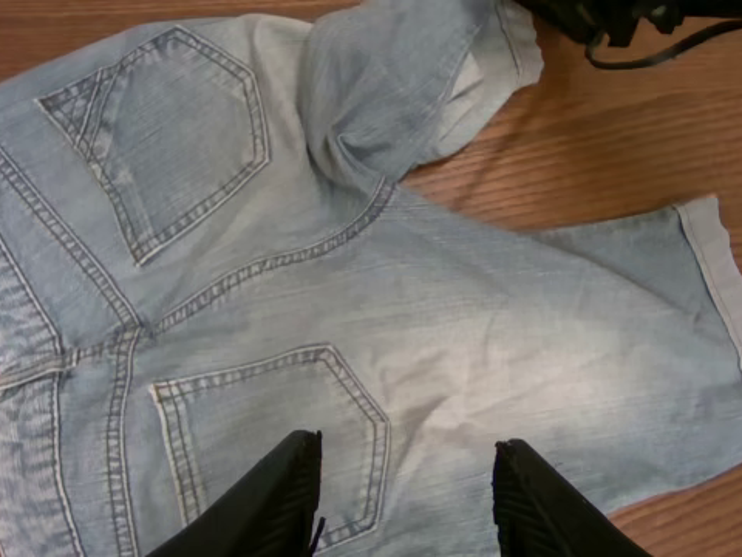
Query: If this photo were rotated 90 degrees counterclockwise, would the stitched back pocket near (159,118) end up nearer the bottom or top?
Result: bottom
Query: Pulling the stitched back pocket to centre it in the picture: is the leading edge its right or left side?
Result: right
